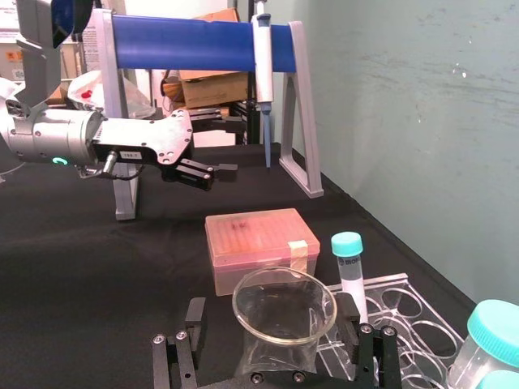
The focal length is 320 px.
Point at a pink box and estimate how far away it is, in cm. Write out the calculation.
Position in the image: (249, 242)
Edge pixels: (210, 256), (316, 239)
Size in pixels = sqrt((316 - 210)**2 + (256 - 239)**2) = 107 px
Real size ~ 11.7 cm
Distance = focal length * real size / size in pixels = 320 * 11.7 / 107 = 35.0 cm
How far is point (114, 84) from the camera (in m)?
0.43
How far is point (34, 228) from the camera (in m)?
0.45
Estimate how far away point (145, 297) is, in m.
0.34
